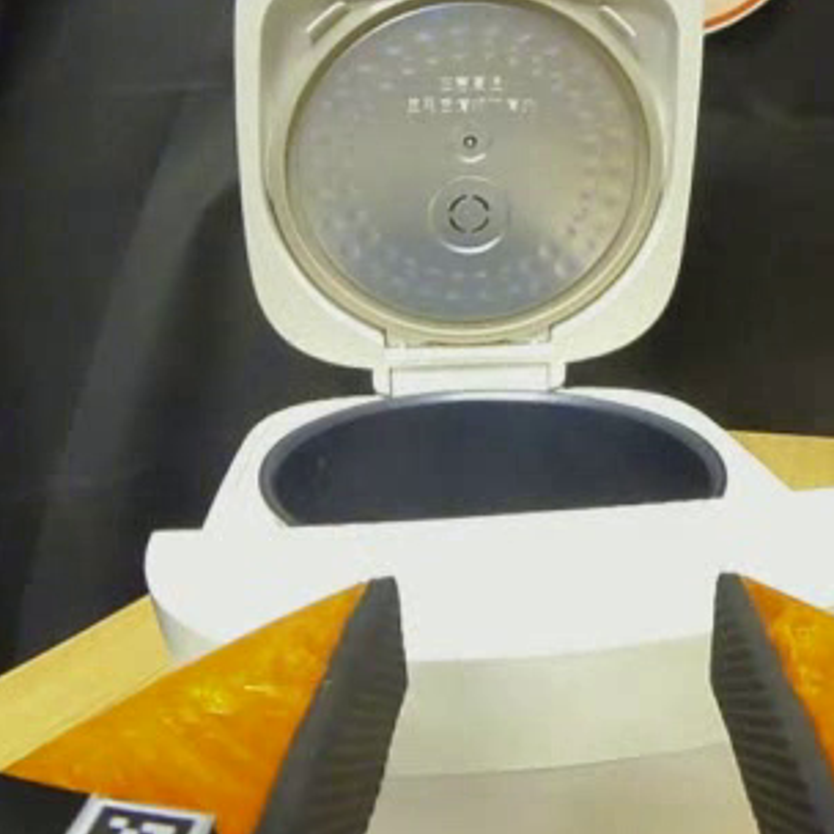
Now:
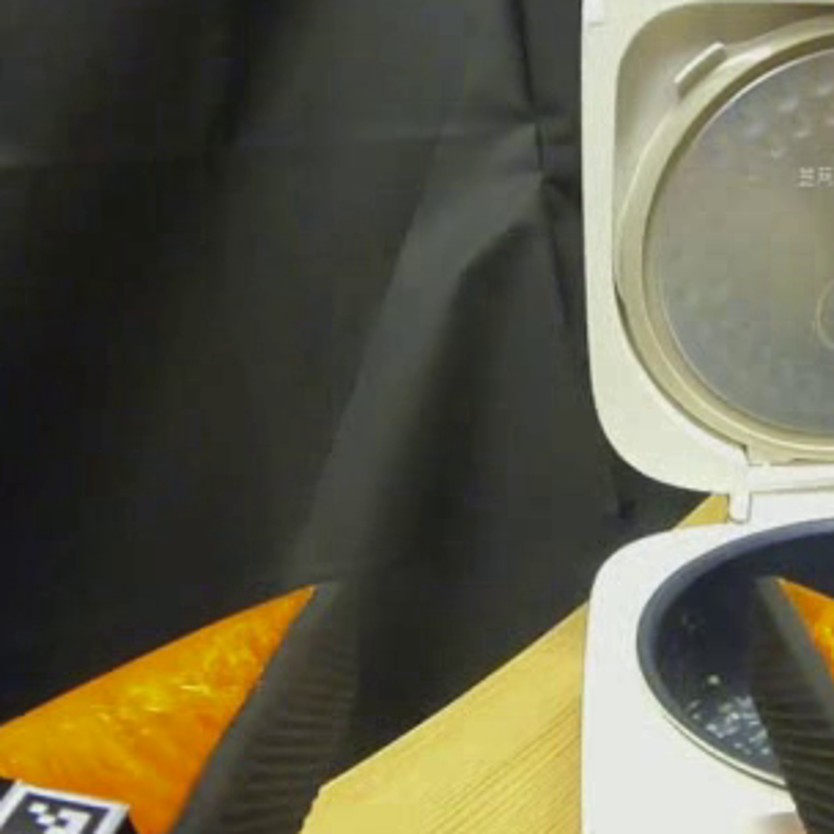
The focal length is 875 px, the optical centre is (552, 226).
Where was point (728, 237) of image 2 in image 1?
[351, 153]
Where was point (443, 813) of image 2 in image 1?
[166, 660]
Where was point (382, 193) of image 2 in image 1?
[129, 141]
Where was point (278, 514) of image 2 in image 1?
[45, 419]
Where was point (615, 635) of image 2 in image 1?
[249, 455]
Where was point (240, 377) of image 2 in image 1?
[5, 302]
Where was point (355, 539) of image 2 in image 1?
[109, 451]
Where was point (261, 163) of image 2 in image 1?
[26, 114]
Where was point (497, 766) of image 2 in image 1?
hidden
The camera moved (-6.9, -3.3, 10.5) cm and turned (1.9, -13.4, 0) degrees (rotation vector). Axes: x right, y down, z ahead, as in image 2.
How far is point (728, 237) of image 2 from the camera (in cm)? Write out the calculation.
Match in image 1: (351, 153)
Lens distortion: too large to triangulate
Estimated depth ≈ 34.6 cm
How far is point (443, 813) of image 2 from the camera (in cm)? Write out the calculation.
Match in image 1: (166, 660)
Lens distortion: too large to triangulate
Estimated depth ≈ 34.6 cm
